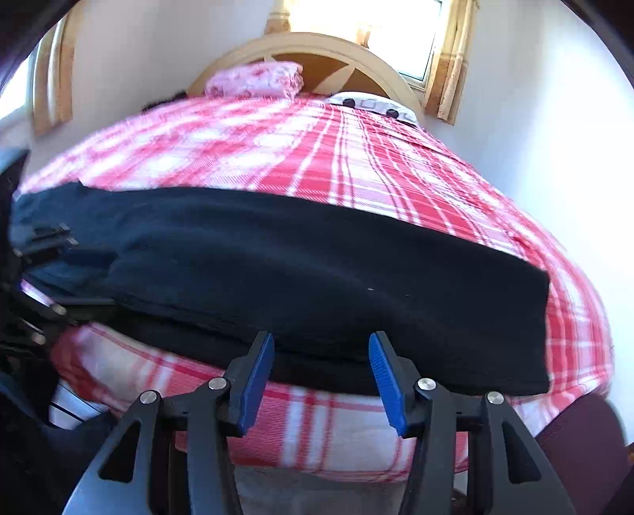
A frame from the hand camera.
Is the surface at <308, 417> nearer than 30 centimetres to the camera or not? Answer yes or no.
Yes
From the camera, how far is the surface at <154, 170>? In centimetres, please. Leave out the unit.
29.5
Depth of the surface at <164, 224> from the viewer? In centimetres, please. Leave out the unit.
17.5
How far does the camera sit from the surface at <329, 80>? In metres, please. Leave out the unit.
1.337
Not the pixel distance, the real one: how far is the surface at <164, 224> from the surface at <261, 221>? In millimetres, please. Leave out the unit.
88
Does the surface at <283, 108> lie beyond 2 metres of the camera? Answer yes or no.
No
